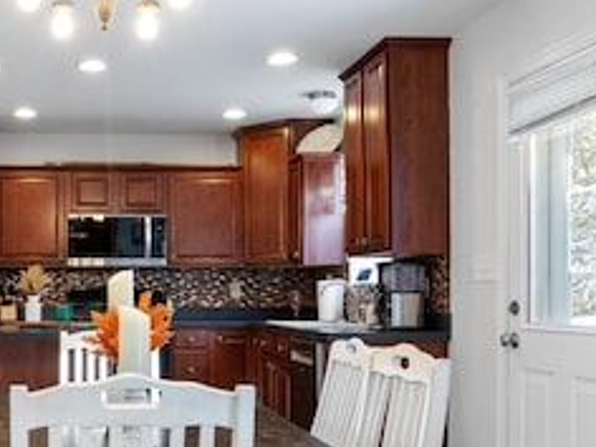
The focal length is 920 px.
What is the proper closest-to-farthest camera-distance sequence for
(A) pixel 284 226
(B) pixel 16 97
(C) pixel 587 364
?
1. (C) pixel 587 364
2. (B) pixel 16 97
3. (A) pixel 284 226

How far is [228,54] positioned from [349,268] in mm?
2085

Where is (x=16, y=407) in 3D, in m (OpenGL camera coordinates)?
(-0.42, -0.27, -1.30)

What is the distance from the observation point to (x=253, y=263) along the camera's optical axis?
714 centimetres

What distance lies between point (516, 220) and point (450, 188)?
685 millimetres

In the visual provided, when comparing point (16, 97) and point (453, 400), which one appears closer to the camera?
point (453, 400)

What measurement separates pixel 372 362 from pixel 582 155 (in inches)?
68.9

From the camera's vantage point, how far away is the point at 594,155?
3760mm

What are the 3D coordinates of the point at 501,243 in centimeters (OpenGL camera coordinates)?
(85, -10, -426)

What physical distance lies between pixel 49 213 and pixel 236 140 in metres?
1.57

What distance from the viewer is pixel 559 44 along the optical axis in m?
3.91

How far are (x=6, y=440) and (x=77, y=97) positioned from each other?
415cm

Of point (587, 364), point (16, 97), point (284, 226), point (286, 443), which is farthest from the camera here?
point (284, 226)

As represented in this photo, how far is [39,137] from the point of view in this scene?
7.09 m

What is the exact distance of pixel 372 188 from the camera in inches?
197

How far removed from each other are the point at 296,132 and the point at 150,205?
122 centimetres

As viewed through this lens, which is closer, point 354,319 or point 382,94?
point 382,94

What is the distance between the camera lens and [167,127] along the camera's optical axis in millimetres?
7062

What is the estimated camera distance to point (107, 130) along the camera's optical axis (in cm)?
708

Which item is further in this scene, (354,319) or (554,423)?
(354,319)

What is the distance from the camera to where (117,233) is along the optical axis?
6914 millimetres

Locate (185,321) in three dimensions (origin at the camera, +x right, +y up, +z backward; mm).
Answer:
(-882, -772, -7186)

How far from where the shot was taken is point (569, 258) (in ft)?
12.7
